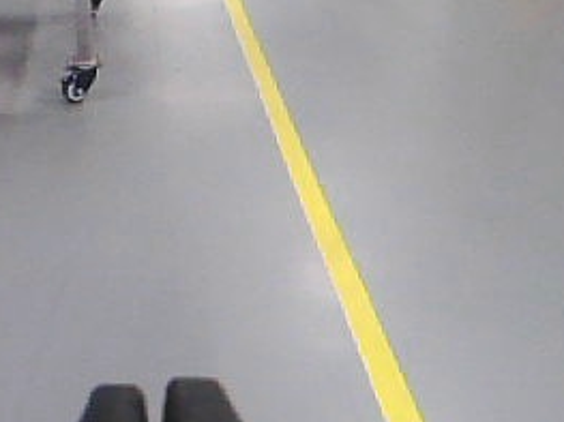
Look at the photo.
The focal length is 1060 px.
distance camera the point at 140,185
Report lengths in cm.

The depth is 222.9 centimeters.

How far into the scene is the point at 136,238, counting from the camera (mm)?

Estimated at 2021 millimeters.

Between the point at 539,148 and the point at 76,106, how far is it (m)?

It comes to 1.099 meters.

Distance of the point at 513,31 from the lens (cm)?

Its depth is about 329.1 centimeters.

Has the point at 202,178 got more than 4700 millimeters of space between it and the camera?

No.

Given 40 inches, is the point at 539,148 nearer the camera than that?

No.

